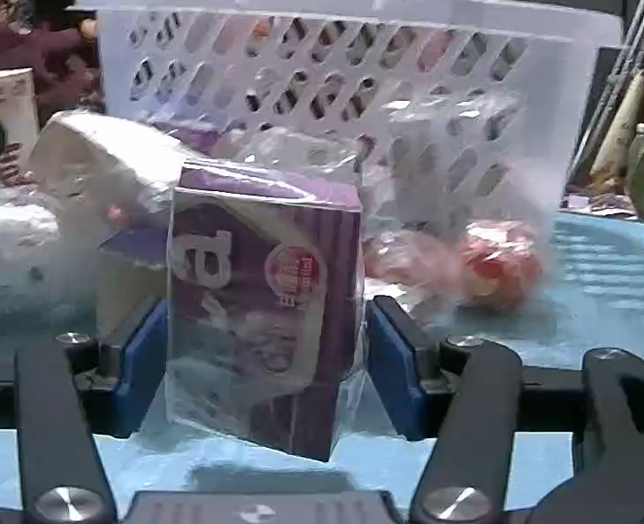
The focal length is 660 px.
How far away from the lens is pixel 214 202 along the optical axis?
0.403 ft

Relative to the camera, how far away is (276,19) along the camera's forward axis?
0.903 feet

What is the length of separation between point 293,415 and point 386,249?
0.355 ft

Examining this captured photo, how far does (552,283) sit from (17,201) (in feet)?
0.798

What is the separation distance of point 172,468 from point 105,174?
0.306ft

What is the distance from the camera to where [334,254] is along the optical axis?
0.394 feet

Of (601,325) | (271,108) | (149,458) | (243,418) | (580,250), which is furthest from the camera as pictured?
(580,250)

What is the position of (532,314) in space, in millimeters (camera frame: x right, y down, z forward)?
(92, 25, 278)

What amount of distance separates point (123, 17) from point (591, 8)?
2.576 metres

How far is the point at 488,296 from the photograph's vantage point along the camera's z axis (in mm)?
262

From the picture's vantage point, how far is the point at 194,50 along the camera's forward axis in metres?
0.296

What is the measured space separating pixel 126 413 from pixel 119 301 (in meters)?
0.108

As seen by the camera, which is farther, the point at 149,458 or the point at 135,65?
the point at 135,65

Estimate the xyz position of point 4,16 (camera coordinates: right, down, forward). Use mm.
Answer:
(-1565, -1175, 2823)

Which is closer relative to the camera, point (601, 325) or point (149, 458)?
point (149, 458)

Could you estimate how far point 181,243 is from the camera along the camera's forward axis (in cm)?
12.5

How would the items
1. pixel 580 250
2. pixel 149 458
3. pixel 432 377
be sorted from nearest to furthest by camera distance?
1. pixel 432 377
2. pixel 149 458
3. pixel 580 250

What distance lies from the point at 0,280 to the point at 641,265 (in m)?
0.318

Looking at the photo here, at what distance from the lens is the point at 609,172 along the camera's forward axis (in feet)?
5.602

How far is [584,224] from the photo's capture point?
410 mm

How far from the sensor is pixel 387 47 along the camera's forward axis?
10.66 inches

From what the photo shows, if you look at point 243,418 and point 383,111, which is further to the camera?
point 383,111

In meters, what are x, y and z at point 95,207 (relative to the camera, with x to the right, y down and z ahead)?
(-0.073, -0.016, 0.204)
